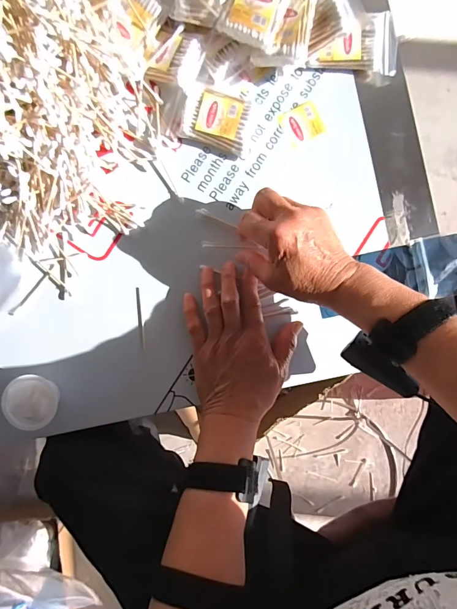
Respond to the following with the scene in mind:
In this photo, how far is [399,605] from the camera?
197 millimetres

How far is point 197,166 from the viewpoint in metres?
0.391

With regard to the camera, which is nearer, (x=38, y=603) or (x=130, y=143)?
(x=130, y=143)

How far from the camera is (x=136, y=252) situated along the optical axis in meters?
0.390

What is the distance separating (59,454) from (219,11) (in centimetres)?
48.4

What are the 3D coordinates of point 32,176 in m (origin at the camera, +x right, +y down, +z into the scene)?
(-0.199, -0.130, 0.361)

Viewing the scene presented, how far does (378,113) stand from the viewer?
1.273ft

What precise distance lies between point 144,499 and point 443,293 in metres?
0.400

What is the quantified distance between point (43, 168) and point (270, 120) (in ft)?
0.796

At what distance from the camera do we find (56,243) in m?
0.385

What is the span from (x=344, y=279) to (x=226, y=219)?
0.146 meters

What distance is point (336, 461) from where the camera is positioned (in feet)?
2.731

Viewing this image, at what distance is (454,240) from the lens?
1.260ft

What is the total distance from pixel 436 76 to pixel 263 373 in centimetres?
91.2

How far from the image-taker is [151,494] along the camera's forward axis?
1.314 feet

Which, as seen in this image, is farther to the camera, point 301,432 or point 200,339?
point 301,432

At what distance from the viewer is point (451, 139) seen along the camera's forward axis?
850 millimetres

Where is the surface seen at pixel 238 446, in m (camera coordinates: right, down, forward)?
(0.009, 0.132, 0.332)

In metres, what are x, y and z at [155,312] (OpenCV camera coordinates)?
(-0.079, 0.009, 0.388)

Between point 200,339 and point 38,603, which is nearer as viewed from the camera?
point 200,339

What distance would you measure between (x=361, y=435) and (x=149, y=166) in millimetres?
751
